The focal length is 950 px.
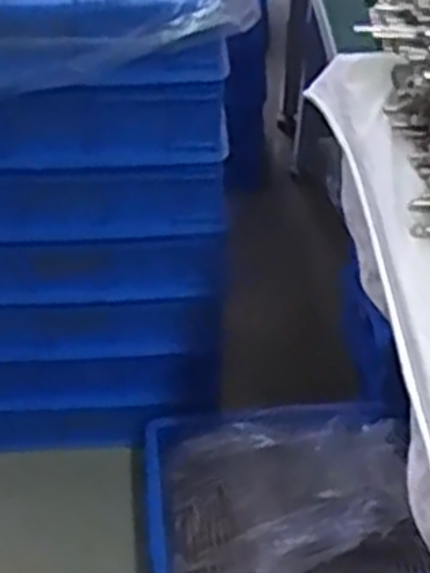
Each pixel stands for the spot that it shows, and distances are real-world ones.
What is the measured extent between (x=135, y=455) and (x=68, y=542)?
161 millimetres

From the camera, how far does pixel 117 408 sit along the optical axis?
4.407 ft

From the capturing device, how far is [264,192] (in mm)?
1979

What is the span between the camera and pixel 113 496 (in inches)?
54.29

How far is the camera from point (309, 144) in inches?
75.11

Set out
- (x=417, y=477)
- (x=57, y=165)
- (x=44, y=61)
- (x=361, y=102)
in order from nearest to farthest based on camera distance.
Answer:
(x=417, y=477) < (x=361, y=102) < (x=44, y=61) < (x=57, y=165)

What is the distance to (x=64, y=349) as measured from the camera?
1.287m

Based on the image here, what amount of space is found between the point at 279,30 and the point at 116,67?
1026mm

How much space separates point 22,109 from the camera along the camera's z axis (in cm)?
104.4

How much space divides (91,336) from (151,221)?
212mm

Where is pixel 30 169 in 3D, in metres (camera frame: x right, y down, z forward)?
(-0.213, -0.134, 1.111)

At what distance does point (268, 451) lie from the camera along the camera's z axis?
48.94 inches

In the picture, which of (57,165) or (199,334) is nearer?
(57,165)

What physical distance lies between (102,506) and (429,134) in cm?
86.4

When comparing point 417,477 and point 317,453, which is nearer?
point 417,477

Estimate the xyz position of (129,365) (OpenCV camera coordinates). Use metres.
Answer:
(-0.118, 0.110, 1.306)

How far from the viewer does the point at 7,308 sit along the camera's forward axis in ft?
4.077

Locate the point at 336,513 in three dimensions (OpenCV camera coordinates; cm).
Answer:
(15.7, 29.2, 119.6)

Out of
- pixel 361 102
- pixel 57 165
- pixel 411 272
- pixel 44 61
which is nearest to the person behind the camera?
pixel 411 272

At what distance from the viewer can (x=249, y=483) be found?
4.077 ft

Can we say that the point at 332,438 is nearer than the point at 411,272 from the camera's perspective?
No

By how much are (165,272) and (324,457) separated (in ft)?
1.062

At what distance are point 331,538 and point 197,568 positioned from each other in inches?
6.85
